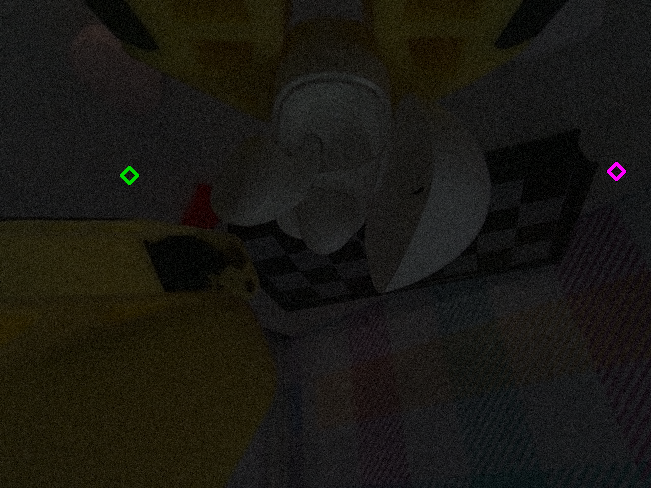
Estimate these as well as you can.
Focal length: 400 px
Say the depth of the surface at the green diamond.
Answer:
37.5 cm.
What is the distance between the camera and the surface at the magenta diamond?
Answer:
40.8 cm.
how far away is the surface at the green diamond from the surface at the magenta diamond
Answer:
48.6 cm.
